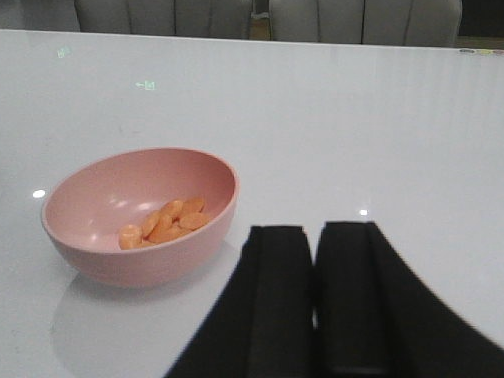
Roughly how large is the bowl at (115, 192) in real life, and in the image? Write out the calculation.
Physical span ≈ 12.4 cm
Edges: (52, 241), (236, 195)
Span in the image = sqrt((236 - 52)^2 + (241 - 195)^2) = 190 px
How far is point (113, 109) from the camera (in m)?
0.630
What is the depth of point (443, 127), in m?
0.593
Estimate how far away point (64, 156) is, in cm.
51.9
